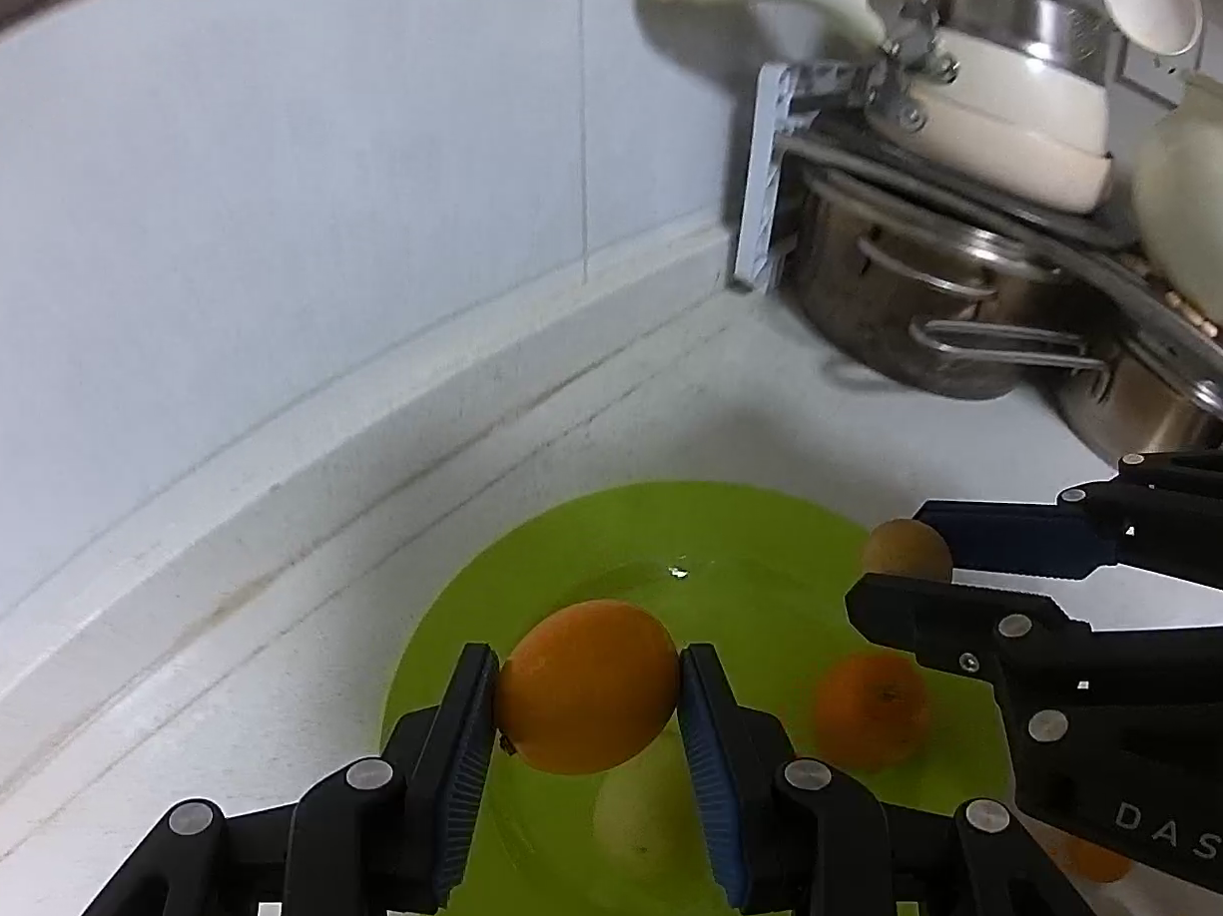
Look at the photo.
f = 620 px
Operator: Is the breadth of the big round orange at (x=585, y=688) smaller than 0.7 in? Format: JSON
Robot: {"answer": false}
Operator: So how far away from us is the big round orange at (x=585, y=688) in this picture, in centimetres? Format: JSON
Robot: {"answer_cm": 10.7}
